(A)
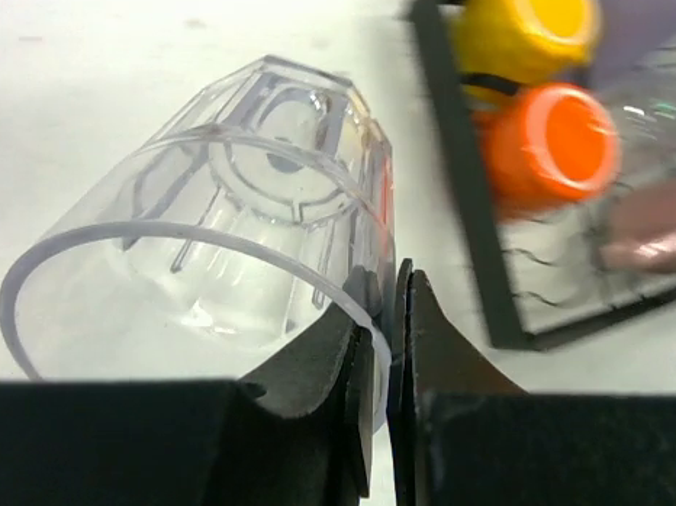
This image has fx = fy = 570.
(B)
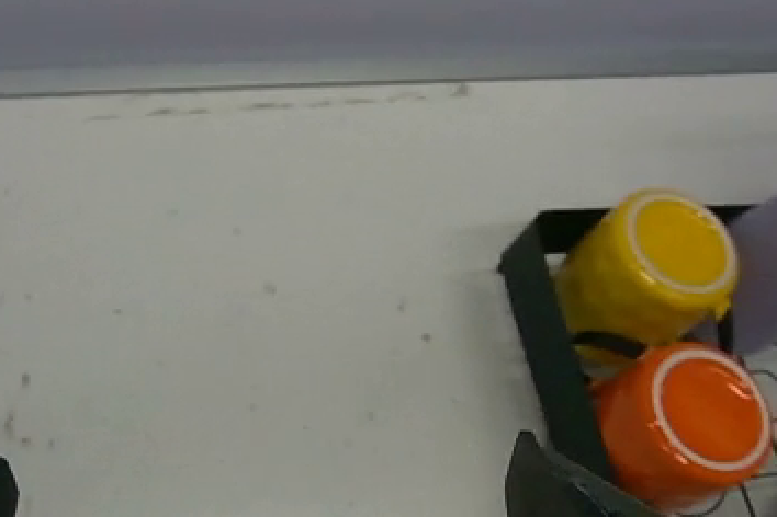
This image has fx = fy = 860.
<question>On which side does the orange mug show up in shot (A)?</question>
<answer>right</answer>
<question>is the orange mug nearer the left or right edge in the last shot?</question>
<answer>right</answer>
